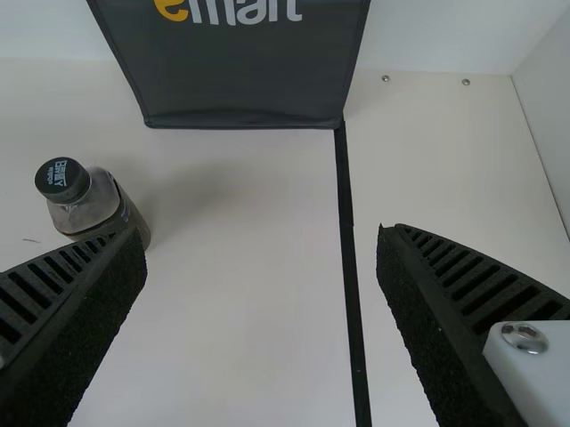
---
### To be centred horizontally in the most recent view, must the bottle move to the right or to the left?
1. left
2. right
2.

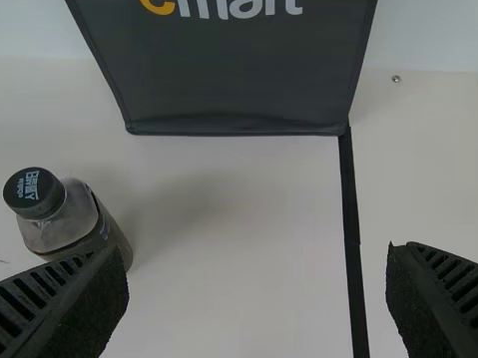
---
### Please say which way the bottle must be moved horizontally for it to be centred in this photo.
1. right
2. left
1.

